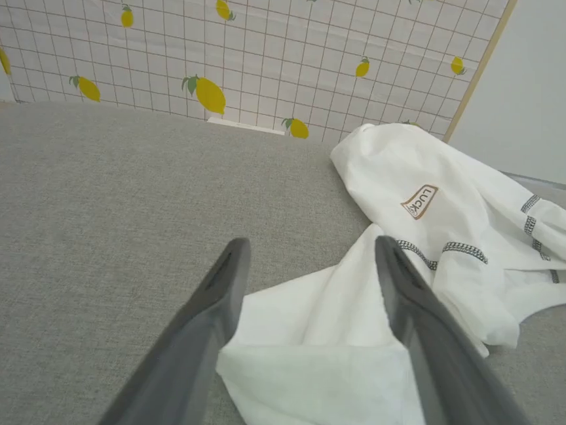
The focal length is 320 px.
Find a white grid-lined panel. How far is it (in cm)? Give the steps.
Pixel: (249, 52)
Endpoints: (12, 71), (475, 71)
Size in the image = 475 − 12 = 463 px
Actual size ≈ 123.0 cm
Depth = focal length × actual size ÷ size in the image = 320 × 123.0 ÷ 463 = 85.0 cm
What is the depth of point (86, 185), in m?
0.264
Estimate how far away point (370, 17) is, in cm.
73.9
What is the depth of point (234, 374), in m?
0.157
